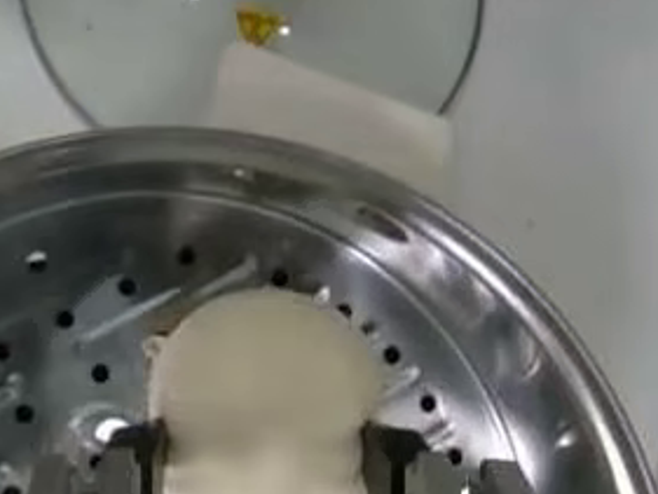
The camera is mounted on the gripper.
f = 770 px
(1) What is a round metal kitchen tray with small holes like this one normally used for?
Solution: Steaming or draining food
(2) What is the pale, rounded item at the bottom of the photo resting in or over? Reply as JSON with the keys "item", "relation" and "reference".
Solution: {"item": "pale rounded item", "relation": "in or over", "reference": "shiny metal dish with holes"}
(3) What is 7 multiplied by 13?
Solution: 7 multiplied by 13 is 91.
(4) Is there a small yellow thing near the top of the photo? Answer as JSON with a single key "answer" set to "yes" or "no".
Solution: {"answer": "yes"}
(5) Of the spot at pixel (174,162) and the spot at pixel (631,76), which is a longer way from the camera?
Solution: The spot at pixel (631,76)
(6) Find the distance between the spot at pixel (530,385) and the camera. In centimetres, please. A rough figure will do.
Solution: Approximately 26 centimetres
